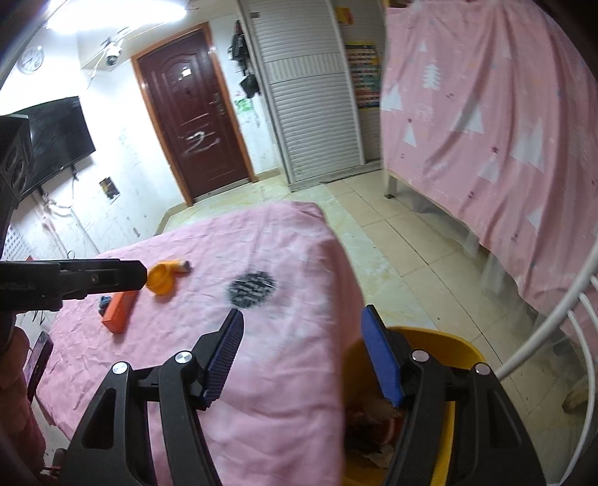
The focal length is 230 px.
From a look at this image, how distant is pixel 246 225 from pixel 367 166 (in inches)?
81.79

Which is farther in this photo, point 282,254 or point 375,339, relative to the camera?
point 282,254

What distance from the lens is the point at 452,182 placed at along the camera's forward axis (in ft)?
3.172

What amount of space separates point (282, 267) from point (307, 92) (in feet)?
6.195

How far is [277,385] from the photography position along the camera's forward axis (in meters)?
0.147

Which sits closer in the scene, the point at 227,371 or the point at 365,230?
the point at 227,371

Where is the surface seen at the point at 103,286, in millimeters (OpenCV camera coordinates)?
(-109, 18, 92)

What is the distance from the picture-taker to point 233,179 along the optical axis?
2.498 meters

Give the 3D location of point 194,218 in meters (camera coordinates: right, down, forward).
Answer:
(-1.099, -0.380, 2.193)

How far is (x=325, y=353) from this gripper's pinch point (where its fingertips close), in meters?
0.059

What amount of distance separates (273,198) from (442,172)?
1496 mm

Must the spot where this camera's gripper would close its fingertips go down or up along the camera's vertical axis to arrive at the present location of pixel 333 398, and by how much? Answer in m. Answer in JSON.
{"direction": "down", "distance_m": 0.067}

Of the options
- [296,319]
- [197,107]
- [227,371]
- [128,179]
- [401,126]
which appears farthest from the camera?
[197,107]

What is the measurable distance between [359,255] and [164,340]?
1.218 m

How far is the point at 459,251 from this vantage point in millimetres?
1130

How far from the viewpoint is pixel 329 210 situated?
68.45 inches

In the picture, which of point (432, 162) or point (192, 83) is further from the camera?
point (192, 83)

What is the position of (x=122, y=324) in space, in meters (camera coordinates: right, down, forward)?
(-0.229, 0.089, 0.219)

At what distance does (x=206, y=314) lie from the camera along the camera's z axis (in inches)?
8.59

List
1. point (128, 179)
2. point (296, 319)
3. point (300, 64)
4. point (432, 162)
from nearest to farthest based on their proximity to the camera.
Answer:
point (296, 319)
point (432, 162)
point (300, 64)
point (128, 179)

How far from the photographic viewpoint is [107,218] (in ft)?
4.278

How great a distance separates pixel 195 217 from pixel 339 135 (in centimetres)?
164.3

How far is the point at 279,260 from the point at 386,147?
5.069 ft

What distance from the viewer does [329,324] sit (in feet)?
0.620

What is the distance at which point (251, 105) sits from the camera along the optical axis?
1997 millimetres

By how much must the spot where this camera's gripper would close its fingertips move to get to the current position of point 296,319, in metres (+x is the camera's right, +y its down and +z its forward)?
(-0.005, 0.020, 0.065)

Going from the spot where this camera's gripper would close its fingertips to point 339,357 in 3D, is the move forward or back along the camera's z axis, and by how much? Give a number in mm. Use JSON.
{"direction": "forward", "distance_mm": 43}
